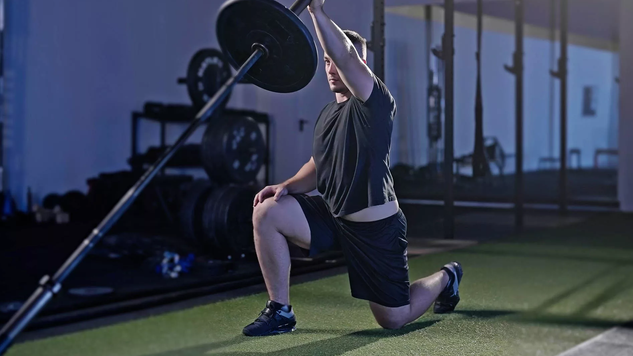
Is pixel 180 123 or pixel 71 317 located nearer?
pixel 71 317

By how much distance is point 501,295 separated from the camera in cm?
133

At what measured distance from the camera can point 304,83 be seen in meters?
0.82

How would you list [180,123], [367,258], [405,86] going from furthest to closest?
[405,86], [180,123], [367,258]

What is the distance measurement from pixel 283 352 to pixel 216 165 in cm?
220

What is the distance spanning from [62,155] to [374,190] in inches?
302

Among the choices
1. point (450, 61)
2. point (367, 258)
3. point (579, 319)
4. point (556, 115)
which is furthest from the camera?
point (556, 115)

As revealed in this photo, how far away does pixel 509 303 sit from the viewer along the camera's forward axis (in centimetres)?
129

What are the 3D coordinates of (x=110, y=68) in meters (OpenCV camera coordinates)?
(-2.29, -1.22, 8.43)

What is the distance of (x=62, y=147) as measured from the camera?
315 inches

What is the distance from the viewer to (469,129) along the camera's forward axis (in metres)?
3.31

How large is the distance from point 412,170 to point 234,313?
130 centimetres

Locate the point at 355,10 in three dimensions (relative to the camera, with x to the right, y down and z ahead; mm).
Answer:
(53, -228, 1043)

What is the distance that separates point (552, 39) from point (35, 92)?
528 centimetres

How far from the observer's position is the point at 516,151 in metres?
3.21

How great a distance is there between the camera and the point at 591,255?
4.36 metres

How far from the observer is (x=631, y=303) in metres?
3.59

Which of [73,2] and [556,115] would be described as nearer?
[73,2]

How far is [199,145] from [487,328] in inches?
260

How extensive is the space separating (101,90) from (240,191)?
728cm

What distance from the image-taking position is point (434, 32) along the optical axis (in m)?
11.2

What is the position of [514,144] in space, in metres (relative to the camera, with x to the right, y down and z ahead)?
(3.67, -0.63, 14.43)
